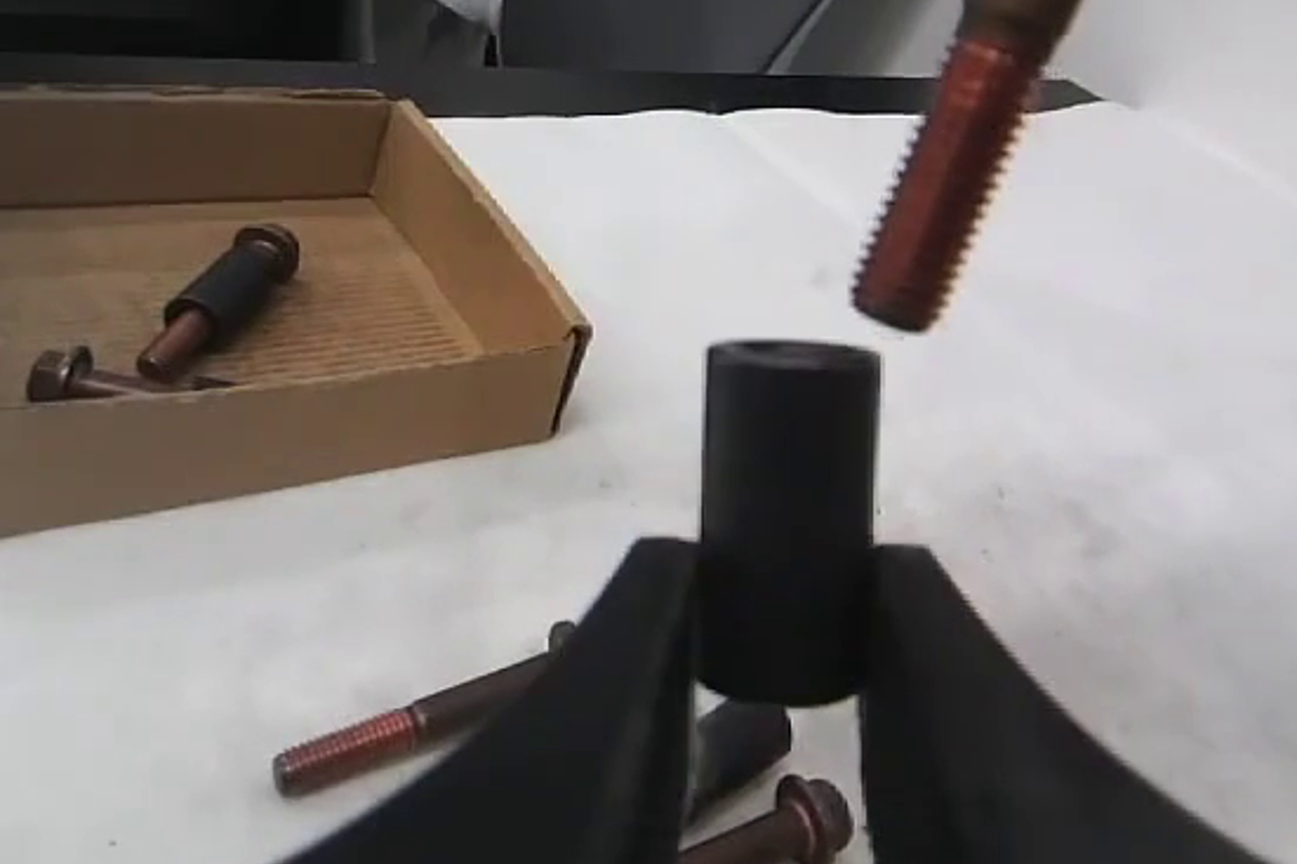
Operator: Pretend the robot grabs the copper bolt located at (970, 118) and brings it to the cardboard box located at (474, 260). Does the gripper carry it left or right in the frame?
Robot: left
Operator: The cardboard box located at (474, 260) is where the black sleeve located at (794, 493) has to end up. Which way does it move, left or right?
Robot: left
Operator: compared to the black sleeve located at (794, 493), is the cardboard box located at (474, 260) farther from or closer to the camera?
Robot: farther
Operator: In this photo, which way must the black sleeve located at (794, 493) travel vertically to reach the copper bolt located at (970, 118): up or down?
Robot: up
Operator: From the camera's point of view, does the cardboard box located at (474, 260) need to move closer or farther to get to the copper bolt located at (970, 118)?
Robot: closer
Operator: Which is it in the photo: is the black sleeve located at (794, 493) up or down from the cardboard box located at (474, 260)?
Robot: down
